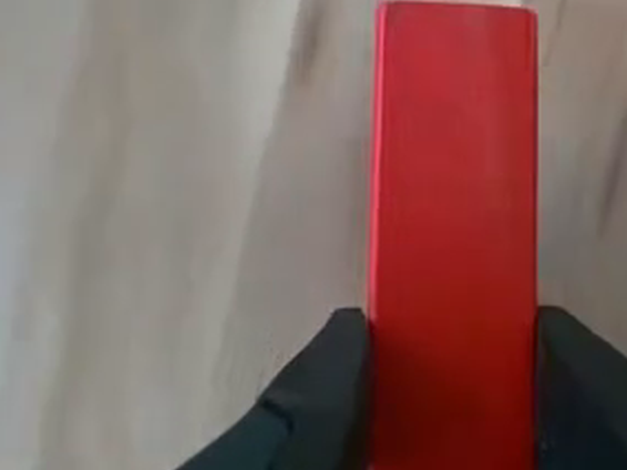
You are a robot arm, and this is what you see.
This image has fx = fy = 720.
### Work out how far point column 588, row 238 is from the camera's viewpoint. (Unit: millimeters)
134 millimeters

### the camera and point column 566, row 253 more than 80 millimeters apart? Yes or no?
yes

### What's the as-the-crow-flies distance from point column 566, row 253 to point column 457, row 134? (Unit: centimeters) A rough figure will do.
5 centimeters

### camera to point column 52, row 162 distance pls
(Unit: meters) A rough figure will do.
0.15 meters

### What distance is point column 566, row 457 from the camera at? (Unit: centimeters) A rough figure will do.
8 centimeters

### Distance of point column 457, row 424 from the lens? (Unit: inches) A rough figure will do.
4 inches

